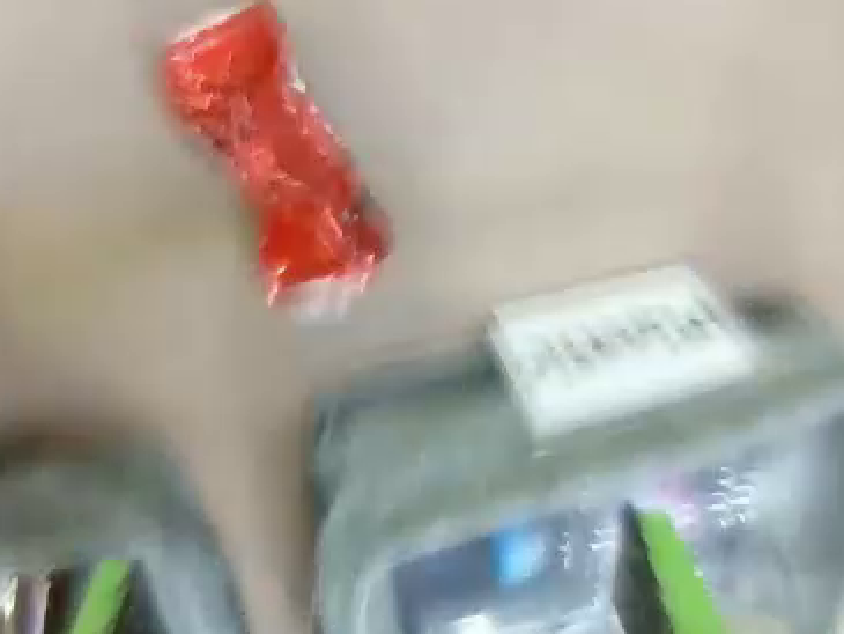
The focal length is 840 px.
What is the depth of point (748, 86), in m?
0.385
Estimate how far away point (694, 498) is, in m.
0.395
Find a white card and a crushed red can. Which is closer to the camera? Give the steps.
White card: at (625, 343), depth ≈ 37.5 cm
Crushed red can: at (237, 89), depth ≈ 30.5 cm
Depths: 30.5 < 37.5
Closer: crushed red can
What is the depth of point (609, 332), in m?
0.381
